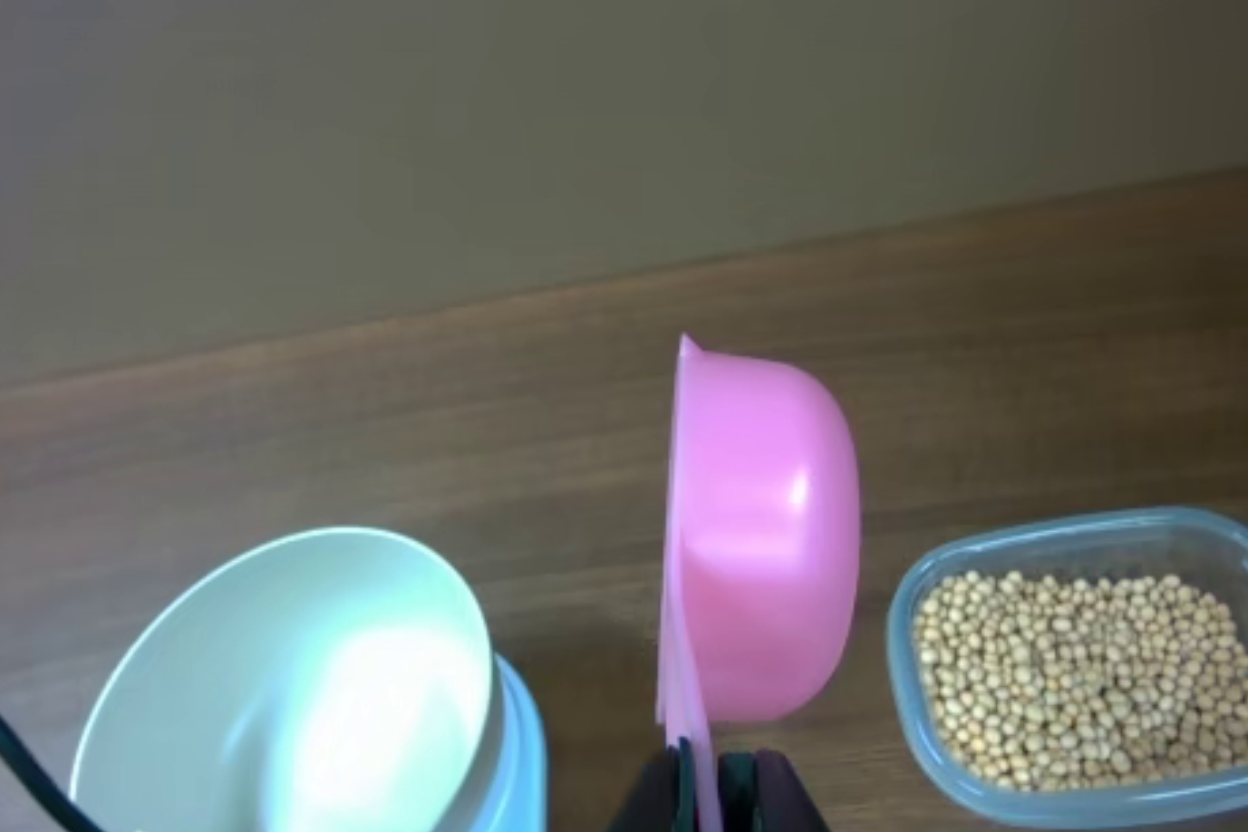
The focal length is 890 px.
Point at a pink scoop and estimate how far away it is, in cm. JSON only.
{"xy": [762, 556], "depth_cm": 10.4}
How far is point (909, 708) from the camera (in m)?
0.339
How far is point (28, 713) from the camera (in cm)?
47.6
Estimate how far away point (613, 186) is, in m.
0.559
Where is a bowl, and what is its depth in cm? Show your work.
Pixel: (1192, 542)
Endpoints: (1099, 514), (1137, 824)
Span in the image = sqrt((1137 - 1099)^2 + (824 - 514)^2) = 312 px
Real span: about 12.3 cm
Distance = focal length * real span / span in the image = 890 * 12.3 / 312 = 35.1 cm
